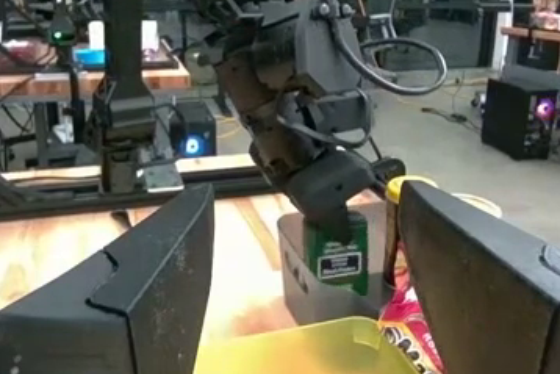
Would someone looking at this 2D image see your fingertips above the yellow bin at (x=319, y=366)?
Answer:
Yes.
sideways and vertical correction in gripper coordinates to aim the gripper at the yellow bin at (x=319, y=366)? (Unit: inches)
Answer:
1.0in to the right and 9.6in down.
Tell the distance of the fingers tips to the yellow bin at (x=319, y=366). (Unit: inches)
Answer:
12.3in.
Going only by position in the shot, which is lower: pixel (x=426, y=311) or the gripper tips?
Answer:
Pixel (x=426, y=311).
